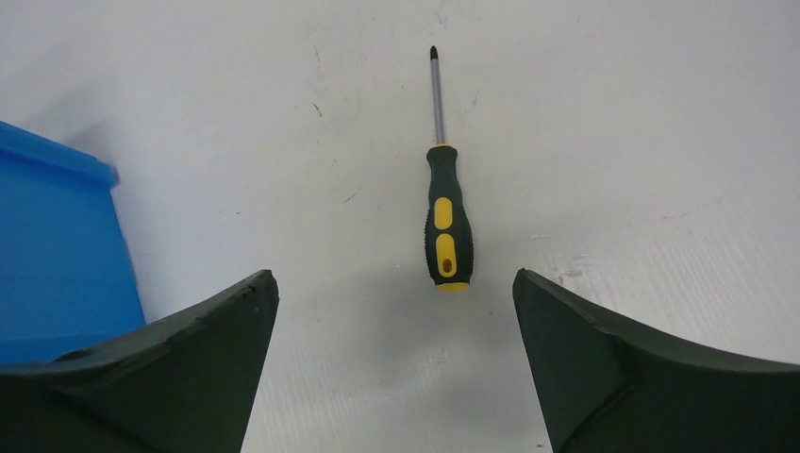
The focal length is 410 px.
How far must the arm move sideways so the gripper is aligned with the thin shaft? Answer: Estimate: 23 mm right.
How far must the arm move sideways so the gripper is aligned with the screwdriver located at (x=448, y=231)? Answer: Estimate: 26 mm right.
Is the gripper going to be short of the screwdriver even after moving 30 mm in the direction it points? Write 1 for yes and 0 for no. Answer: 1
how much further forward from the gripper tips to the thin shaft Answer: Roughly 174 mm.
